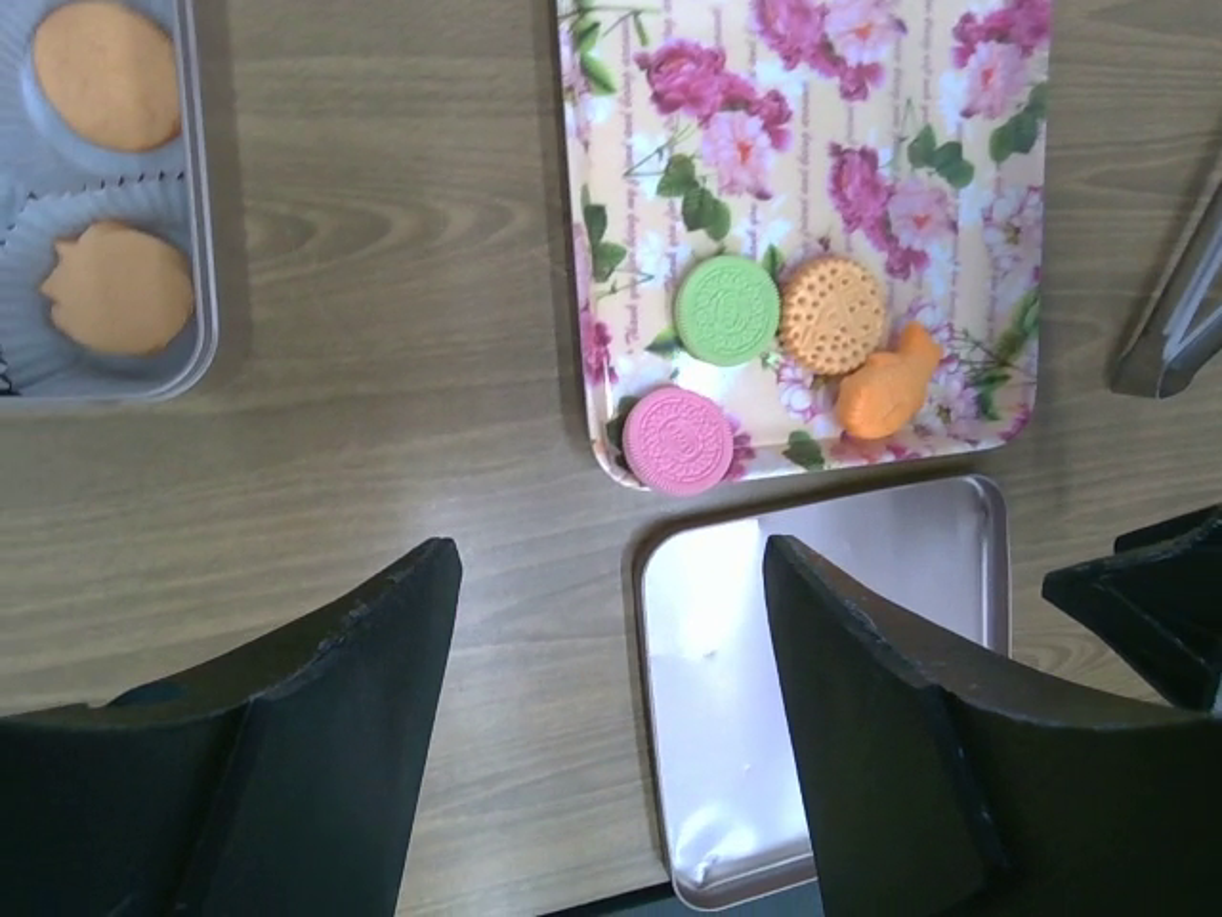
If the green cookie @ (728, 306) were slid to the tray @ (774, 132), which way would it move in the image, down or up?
up
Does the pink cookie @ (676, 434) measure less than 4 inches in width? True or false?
True.
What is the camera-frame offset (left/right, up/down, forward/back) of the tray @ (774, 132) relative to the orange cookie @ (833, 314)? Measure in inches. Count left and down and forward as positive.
[+1.0, -2.8, -0.3]
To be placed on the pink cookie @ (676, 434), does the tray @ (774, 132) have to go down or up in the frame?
down
